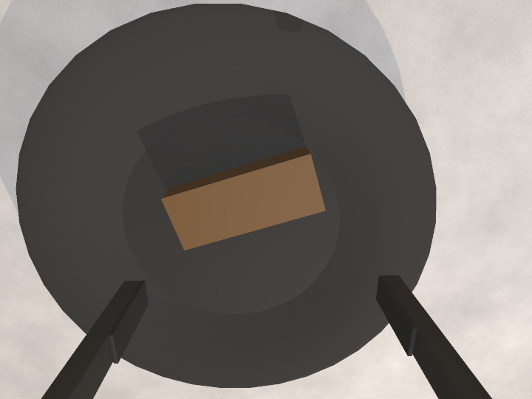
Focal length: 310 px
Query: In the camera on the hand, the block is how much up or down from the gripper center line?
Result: up by 2.3cm
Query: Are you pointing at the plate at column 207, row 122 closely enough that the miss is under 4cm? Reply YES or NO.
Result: NO
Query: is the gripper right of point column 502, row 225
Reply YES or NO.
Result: NO
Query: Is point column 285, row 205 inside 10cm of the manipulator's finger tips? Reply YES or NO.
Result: YES
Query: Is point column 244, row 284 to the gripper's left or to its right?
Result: left
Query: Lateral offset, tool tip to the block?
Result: left by 0.9cm
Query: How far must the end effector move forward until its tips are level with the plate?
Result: about 6.6cm
